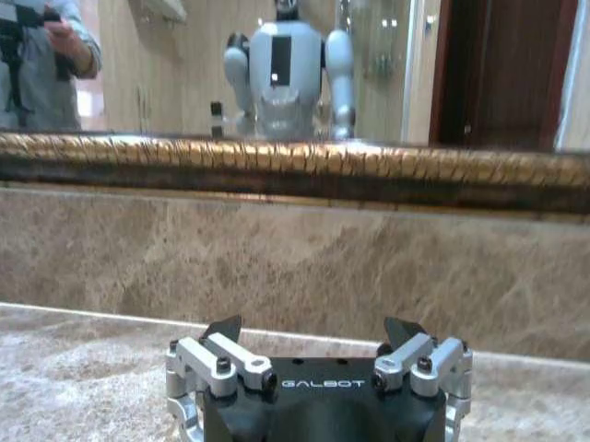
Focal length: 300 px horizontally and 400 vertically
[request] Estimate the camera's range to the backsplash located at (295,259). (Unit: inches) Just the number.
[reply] 14.2
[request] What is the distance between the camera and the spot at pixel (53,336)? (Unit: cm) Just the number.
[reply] 35.6
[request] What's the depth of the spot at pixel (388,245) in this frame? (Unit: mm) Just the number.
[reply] 346
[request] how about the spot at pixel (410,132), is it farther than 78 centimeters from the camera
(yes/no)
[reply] Yes.
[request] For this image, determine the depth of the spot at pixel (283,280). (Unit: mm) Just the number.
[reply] 365
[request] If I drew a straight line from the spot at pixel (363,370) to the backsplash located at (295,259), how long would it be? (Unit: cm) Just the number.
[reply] 22.5
